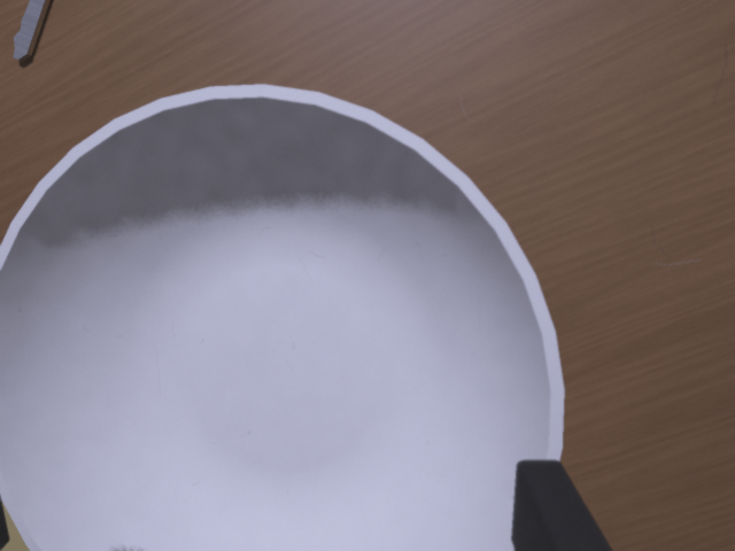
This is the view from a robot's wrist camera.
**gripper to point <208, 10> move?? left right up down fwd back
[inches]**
left 1.1; up 4.4; forward 3.4

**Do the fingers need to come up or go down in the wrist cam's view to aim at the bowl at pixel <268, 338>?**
up

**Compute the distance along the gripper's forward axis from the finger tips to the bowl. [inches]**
2.4

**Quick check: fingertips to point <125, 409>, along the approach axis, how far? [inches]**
2.3

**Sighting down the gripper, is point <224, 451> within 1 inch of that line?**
Nope

